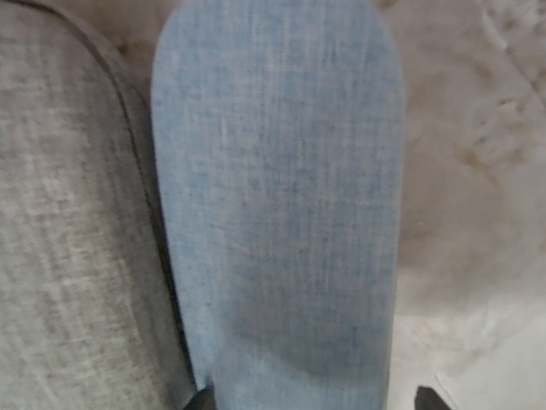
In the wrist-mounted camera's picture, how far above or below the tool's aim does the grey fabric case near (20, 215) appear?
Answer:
Looks like 6.1 cm up.
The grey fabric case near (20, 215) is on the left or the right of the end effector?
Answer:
I'm going with left.
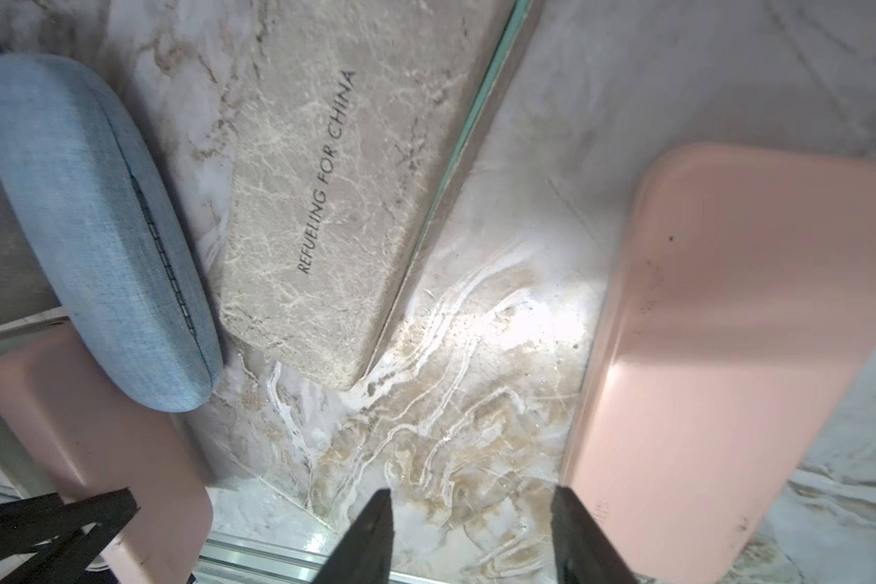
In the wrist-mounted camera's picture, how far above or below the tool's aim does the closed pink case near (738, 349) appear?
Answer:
Looks like 3.1 cm up.
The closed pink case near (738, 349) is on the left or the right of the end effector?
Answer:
I'm going with right.
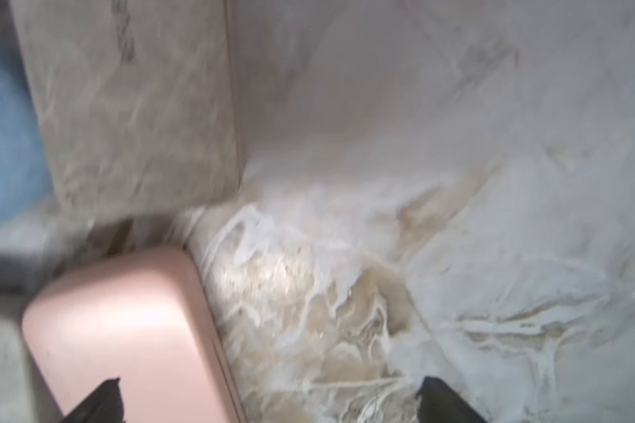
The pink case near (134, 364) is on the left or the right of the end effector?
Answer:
I'm going with left.
